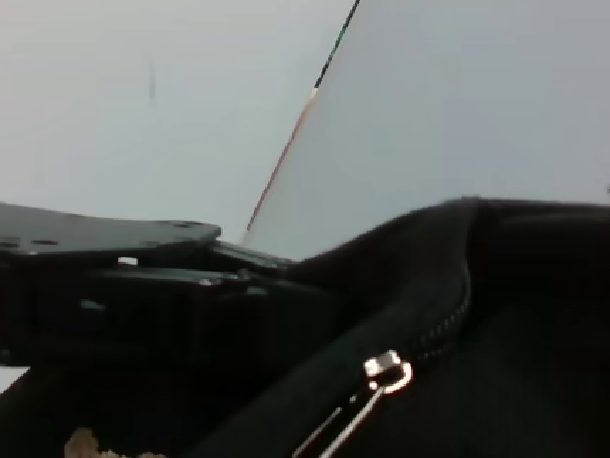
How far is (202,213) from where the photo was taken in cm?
78.0

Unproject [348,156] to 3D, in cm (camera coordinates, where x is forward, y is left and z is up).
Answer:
(73.6, -3.7, 6.2)

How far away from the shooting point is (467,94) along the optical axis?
69.0cm

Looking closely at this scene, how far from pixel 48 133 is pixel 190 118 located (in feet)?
0.399

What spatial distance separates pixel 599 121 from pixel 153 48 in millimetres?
360

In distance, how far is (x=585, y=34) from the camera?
2.145 feet

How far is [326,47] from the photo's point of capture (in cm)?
78.0

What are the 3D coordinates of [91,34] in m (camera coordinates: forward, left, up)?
(0.705, 0.174, 0.158)

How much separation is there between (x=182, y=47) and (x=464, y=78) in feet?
0.781

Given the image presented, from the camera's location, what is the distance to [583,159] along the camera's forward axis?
0.624 metres

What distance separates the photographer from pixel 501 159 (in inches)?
25.92

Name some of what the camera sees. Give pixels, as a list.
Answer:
- toothed zipper (448,321)

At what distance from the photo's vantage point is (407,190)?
69.6 cm

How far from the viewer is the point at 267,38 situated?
0.759 m

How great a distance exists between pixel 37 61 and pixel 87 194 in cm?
11.5
